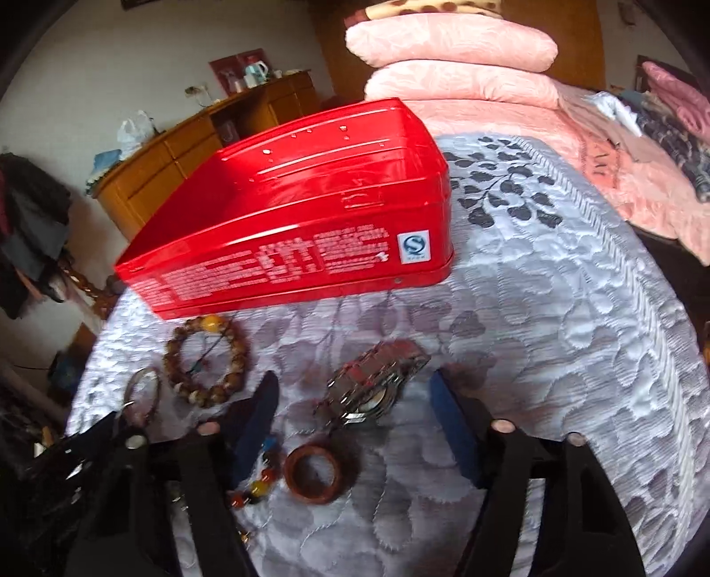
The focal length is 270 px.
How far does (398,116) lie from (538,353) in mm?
282

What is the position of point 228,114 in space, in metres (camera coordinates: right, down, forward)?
(-0.934, -1.386, 1.495)

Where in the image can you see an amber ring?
(313, 472)

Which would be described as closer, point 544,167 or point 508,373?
point 508,373

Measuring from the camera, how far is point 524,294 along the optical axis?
13.3 centimetres

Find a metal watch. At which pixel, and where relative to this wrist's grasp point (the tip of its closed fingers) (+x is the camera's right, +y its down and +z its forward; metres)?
(372,381), offset (0.006, -0.004, -0.021)

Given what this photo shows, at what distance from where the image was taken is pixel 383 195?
0.364 feet

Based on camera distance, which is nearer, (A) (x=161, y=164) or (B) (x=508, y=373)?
(B) (x=508, y=373)

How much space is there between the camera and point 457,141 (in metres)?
0.280

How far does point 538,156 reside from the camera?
228 millimetres

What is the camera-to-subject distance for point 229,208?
0.307 m

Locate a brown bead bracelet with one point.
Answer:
(206, 360)

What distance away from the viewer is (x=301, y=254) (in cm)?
13.9

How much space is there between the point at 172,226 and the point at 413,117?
0.245 meters

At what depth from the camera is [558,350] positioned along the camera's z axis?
0.354 ft

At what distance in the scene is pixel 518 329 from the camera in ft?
0.400

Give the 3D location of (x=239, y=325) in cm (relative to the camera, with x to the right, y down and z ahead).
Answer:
(-7.7, 1.5, 17.2)

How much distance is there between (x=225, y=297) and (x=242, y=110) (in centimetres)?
230.6

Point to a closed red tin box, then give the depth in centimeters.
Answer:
[301,221], 12.3 centimeters

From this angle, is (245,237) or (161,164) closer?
(245,237)

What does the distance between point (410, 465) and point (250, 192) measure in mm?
351
